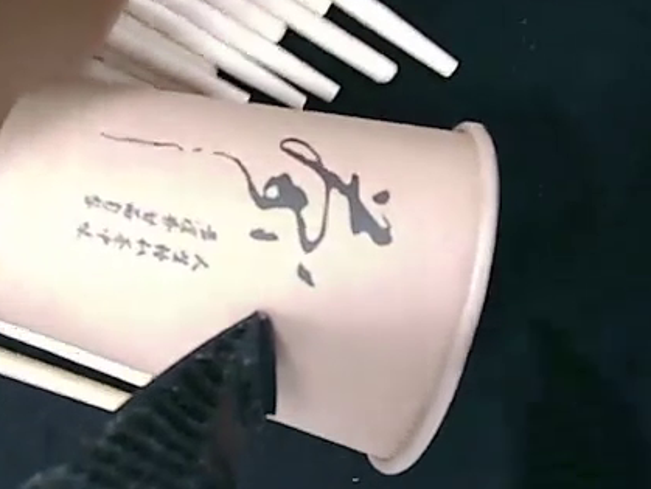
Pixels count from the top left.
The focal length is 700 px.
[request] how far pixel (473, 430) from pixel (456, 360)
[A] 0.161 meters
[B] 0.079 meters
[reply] B
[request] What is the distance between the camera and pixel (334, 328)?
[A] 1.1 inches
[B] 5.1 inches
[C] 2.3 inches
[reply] B
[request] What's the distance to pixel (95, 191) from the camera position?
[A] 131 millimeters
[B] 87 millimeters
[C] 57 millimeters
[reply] A
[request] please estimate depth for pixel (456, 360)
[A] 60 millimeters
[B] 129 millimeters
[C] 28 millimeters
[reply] B
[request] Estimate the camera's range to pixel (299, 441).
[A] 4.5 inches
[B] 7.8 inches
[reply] B
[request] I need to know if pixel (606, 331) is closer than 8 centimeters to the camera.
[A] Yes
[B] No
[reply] B
